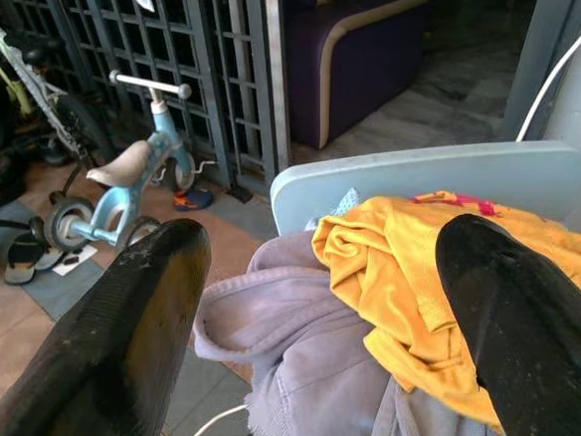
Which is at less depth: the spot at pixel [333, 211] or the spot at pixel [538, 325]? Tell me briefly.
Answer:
the spot at pixel [538, 325]
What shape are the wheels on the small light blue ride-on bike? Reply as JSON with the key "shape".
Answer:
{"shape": "round"}
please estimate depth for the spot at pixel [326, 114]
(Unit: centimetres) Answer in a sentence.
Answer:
I'd say 121.5 cm.
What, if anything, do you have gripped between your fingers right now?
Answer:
Nothing appears to be gripped.
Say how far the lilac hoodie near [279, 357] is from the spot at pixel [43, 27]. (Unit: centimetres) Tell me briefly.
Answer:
About 158.5 cm.
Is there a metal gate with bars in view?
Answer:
Yes, behind the small bike.
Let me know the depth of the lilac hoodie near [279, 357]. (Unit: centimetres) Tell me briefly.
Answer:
Looks like 25.2 cm.
